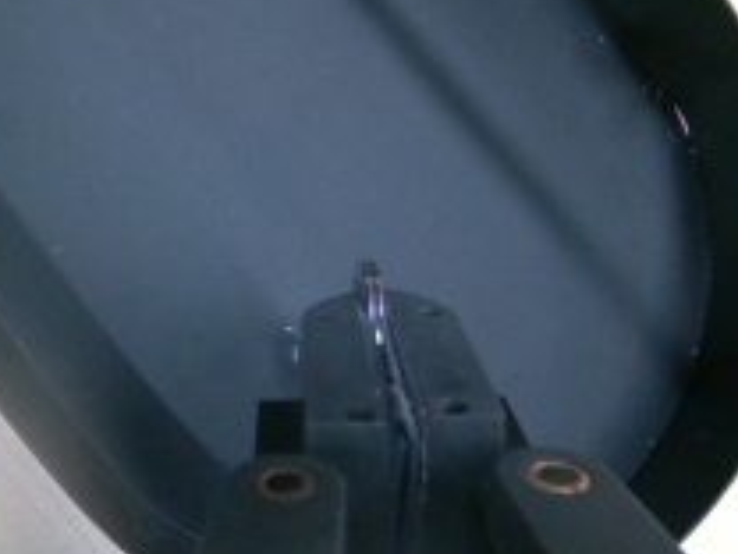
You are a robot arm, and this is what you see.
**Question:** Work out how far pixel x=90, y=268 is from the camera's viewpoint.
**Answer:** 16cm

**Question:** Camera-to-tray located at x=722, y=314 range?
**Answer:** 17cm

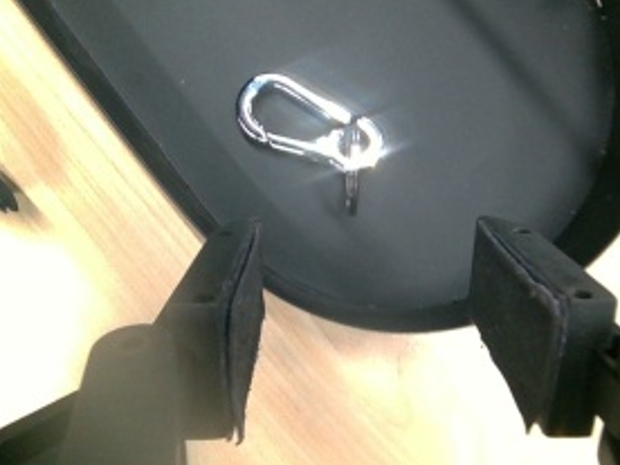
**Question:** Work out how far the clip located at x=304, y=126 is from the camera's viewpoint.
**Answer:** 16cm

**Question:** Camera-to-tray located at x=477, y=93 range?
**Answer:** 16cm

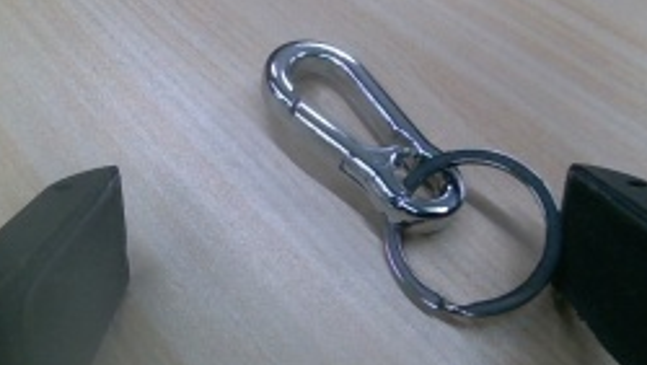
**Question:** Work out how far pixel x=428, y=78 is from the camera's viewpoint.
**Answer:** 13cm

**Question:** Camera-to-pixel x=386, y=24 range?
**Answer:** 13cm

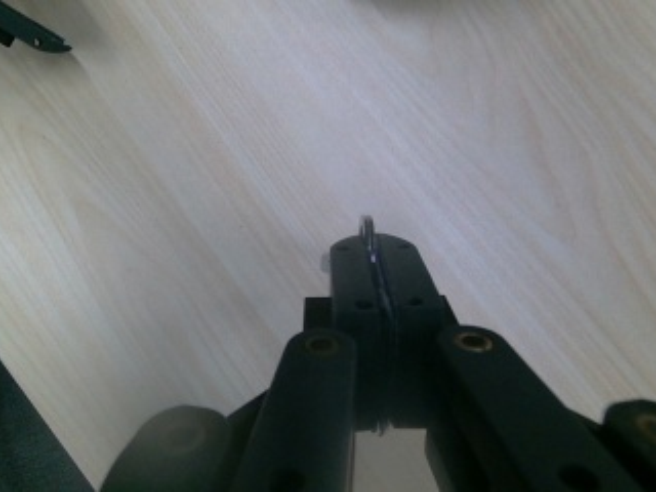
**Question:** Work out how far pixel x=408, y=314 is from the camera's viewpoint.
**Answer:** 8cm

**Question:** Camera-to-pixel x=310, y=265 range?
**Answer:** 20cm

